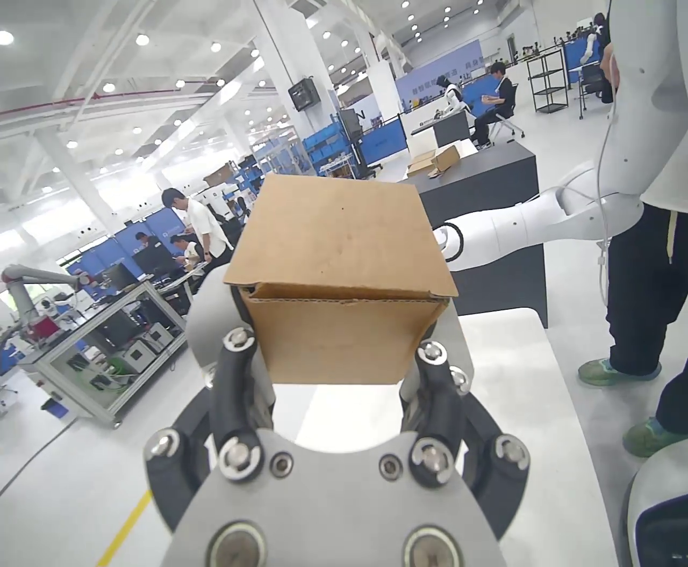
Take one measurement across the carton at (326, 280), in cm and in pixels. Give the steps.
Physical size: about 8.5 cm
Edge pixels: (225, 276), (455, 287)
Size in the image = sqrt((455 - 225)^2 + (287 - 276)^2) = 230 px
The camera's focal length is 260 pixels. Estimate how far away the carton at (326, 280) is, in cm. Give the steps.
Distance from the camera = focal length * physical size / size in the image = 260 * 8.5 / 230 = 9.6 cm
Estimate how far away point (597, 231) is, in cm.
39.2
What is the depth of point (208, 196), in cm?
439.4
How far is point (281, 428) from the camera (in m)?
1.537
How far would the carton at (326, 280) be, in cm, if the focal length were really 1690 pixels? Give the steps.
Distance from the camera = focal length * physical size / size in the image = 1690 * 8.5 / 230 = 62.5 cm
